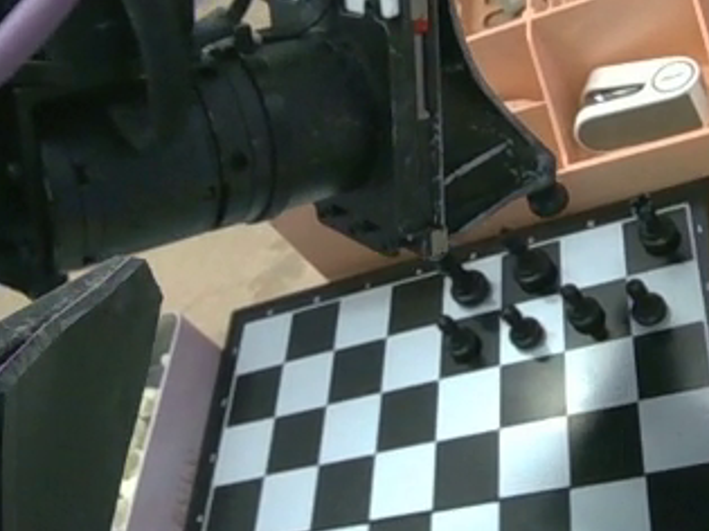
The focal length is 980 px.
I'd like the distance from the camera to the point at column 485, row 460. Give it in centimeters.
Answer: 42.6
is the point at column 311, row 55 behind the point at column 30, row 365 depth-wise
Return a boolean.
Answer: True
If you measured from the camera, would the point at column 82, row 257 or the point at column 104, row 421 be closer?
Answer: point at column 104, row 421
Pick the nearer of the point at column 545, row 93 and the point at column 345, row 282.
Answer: point at column 545, row 93
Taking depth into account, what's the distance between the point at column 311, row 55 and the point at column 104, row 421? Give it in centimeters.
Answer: 19.1
